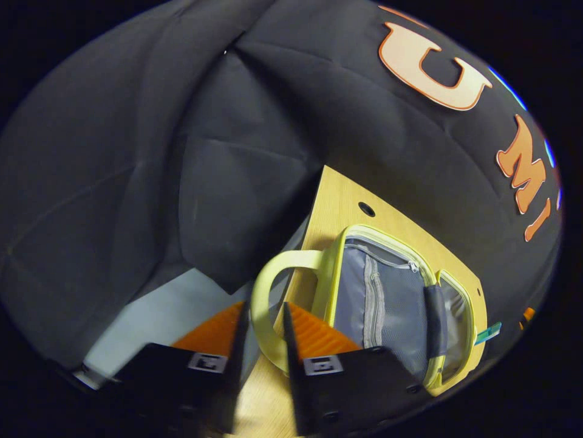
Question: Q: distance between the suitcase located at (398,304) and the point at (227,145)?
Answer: They're about 0.538 metres apart.

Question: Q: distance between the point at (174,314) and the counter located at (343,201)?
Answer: They're about 0.778 metres apart.

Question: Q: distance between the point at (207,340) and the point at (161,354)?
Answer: They're about 0.030 metres apart.

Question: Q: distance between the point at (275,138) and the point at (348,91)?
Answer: They're about 0.252 metres apart.

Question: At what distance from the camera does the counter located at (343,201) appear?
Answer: 0.443 metres, roughly.

